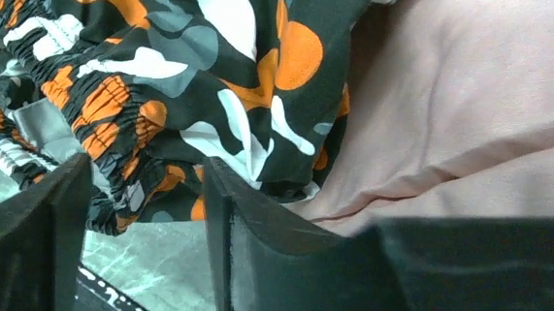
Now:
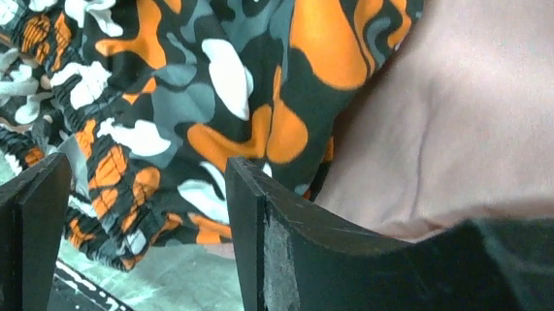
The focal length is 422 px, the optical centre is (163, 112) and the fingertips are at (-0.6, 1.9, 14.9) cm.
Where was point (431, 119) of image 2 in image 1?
[443, 62]
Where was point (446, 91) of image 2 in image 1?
[460, 30]
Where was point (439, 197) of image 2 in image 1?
[450, 141]
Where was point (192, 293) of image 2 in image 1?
[195, 282]
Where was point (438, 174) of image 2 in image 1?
[449, 117]
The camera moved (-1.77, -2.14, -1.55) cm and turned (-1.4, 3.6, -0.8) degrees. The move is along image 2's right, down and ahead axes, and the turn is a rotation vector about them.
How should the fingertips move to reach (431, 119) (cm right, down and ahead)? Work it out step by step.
Same point in image 1: (443, 62)
Lens distortion: small
Without the rotation = (443, 62) rotated by (1.4, -3.6, 0.8) degrees = (408, 57)
Parallax in y = 57 - 119 = -62 px
Pixels from centre = 57 - 112 = -55 px
Depth = (focal length · move down - pixels from centre · move ahead) / parallax = (422 · (-2.14) - (-55) · (-1.55)) / (-62) = (-903.08 - 85.25) / (-62) = -988.33 / (-62) = 15.9 cm
Right of the camera = (x - centre x) · depth / focal length = (431 - 163) · 15.9 / 422 = 10.1 cm
Down from the camera = (y - centre y) · depth / focal length = (119 - 112) · 15.9 / 422 = 0.3 cm
Offset = (right, down, depth) - fingertips = (10.1, 0.3, 15.9) - (-0.6, 1.9, 14.9) = (10.7, -1.6, 1.0) cm
Between the fingers? no
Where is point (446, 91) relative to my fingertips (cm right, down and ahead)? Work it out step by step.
Same point in image 1: (460, 30)
Lens distortion: small
Without the rotation = (460, 30) rotated by (1.4, -3.6, 0.8) degrees = (424, 27)
Parallax in y = 27 - 91 = -64 px
Pixels from centre = 27 - 112 = -85 px
Depth = (focal length · move down - pixels from centre · move ahead) / parallax = (422 · (-2.14) - (-85) · (-1.55)) / (-64) = (-903.08 - 131.75) / (-64) = -1034.83 / (-64) = 16.2 cm
Right of the camera = (x - centre x) · depth / focal length = (446 - 163) · 16.2 / 422 = 10.9 cm
Down from the camera = (y - centre y) · depth / focal length = (91 - 112) · 16.2 / 422 = -0.8 cm
Offset = (right, down, depth) - fingertips = (10.9, -0.8, 16.2) - (-0.6, 1.9, 14.9) = (11.5, -2.7, 1.3) cm
Between the fingers? no
